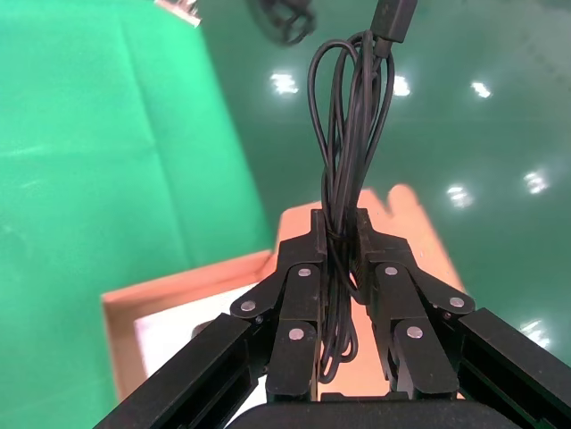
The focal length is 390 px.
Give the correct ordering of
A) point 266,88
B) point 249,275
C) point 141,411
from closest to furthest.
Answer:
1. point 141,411
2. point 249,275
3. point 266,88

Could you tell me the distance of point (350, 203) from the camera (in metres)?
0.146

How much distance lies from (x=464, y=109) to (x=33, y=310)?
27.52 inches

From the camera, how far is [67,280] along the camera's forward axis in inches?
16.25

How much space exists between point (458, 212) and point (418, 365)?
1.841 ft

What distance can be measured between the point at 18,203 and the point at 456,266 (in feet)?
1.785

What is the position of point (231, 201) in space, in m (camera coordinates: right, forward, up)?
(-0.070, 0.525, 0.017)

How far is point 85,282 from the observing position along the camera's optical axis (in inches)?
16.43

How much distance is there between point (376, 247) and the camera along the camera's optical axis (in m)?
0.128

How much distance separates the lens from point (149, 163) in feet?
1.684

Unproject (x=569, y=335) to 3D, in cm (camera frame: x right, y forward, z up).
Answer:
(41.3, 52.9, -17.6)

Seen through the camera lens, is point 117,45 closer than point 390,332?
No

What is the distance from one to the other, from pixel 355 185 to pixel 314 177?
0.457m

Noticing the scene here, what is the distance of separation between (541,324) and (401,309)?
1.849ft

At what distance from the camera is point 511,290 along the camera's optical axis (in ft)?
1.764

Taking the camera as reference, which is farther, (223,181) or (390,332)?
(223,181)

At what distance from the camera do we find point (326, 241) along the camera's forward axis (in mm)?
135

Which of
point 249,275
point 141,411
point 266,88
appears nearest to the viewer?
point 141,411

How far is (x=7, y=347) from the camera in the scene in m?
0.369

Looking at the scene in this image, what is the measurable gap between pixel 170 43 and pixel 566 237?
723 mm

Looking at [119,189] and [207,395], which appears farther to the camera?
[119,189]

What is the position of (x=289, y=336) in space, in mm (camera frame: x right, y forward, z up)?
(1, 88, -28)

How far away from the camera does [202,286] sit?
441 mm
